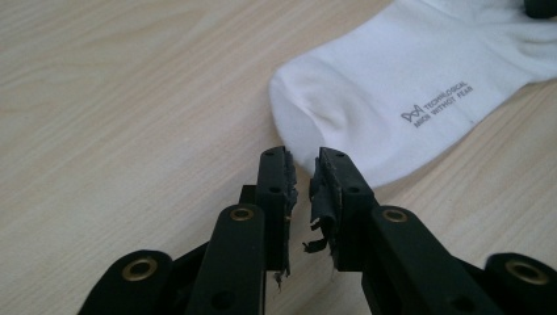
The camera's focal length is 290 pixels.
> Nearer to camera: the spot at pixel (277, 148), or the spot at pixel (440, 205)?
spot at pixel (277, 148)
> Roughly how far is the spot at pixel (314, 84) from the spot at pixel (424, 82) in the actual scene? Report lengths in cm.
6.3
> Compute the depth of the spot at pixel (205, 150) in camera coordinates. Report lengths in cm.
13.4
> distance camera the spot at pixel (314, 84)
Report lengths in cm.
13.3
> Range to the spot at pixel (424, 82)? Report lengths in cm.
15.0
